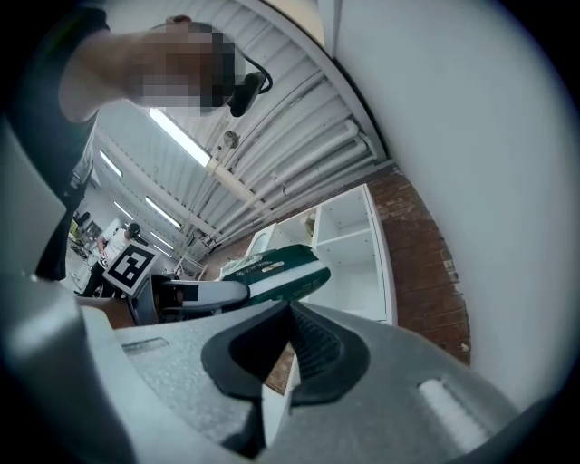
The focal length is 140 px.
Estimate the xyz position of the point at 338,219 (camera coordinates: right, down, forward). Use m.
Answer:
(0.322, -0.075, 0.894)

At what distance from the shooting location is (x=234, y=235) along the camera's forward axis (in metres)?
2.78

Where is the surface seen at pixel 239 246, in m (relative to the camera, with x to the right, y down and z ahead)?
(-1.039, 0.329, 2.678)

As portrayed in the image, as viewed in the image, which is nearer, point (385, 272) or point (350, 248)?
point (385, 272)

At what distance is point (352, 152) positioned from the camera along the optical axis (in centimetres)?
106.9

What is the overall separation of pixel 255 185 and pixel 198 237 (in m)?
3.12

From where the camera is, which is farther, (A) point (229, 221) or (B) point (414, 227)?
(A) point (229, 221)

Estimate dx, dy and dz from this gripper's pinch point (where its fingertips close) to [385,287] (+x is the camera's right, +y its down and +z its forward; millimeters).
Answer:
(285, 114, 231)

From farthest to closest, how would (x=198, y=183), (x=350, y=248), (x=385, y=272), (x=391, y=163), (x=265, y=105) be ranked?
(x=198, y=183) → (x=265, y=105) → (x=391, y=163) → (x=350, y=248) → (x=385, y=272)

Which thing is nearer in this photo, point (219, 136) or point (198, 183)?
point (219, 136)

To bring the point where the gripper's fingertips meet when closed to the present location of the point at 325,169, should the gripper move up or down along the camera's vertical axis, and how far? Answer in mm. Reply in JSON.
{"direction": "up", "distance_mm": 654}

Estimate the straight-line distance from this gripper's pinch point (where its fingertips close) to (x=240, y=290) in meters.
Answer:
0.07

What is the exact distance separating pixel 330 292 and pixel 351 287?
0.12m

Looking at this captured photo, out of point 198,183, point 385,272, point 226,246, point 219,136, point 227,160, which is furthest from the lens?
point 226,246

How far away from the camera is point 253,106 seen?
1.23 meters

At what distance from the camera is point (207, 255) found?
14.142 ft

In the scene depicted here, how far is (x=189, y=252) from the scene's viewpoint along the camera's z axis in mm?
4615

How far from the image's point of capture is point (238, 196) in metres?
2.14

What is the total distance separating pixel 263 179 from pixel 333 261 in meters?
1.73

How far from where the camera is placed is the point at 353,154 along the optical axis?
1069mm

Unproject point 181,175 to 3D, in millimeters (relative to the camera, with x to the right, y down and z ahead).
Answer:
(-2254, -1148, 2278)

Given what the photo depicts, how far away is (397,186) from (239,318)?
126.3 cm

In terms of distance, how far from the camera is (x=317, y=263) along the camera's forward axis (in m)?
0.20

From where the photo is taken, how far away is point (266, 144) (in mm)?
1572

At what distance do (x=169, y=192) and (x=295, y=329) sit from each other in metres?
4.31

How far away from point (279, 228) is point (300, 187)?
25.33 inches

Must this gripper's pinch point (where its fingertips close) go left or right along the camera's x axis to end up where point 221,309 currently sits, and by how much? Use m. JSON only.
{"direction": "left", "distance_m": 0.075}
